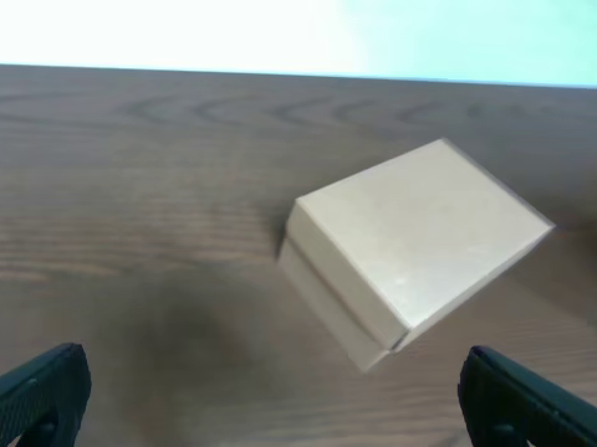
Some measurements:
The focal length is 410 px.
The distance between the lens and point 49,138 is 0.454 meters.
The estimated depth of point 353,411 from the camera is 0.338 meters.
Point 348,427 has a depth from the camera of 0.328 meters.
